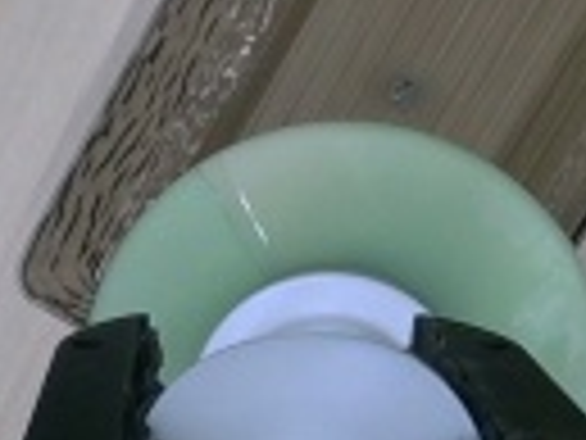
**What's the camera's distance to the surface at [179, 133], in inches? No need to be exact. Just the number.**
16

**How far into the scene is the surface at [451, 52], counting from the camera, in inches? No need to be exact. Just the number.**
15

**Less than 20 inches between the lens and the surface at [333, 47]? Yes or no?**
Yes.

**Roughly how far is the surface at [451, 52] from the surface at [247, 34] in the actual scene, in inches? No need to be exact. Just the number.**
3

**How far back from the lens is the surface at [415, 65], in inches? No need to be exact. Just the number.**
15

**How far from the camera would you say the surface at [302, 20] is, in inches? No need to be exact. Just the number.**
16

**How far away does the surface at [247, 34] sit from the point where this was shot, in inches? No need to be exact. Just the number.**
16

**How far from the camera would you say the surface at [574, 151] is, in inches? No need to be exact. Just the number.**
15

